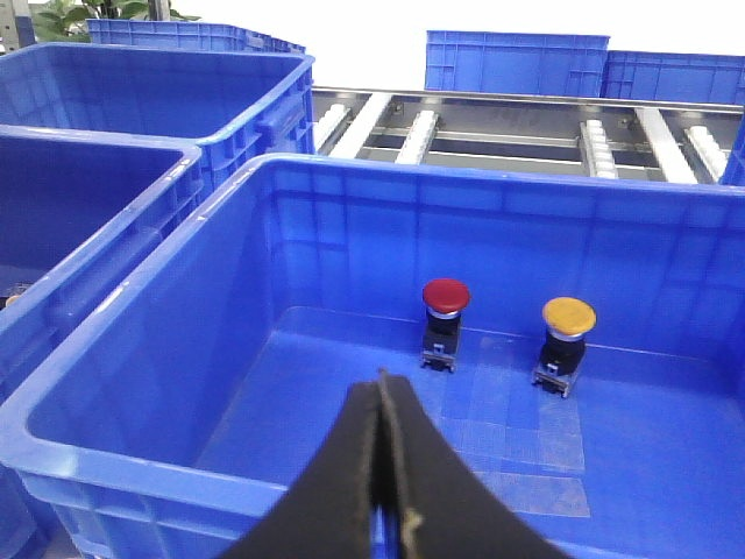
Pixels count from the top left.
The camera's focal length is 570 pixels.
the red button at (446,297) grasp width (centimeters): 3.7
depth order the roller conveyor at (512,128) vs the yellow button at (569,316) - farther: roller conveyor
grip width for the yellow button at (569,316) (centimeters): 3.8
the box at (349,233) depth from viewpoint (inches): 19.4
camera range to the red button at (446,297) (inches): 17.5
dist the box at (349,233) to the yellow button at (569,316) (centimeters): 19.2
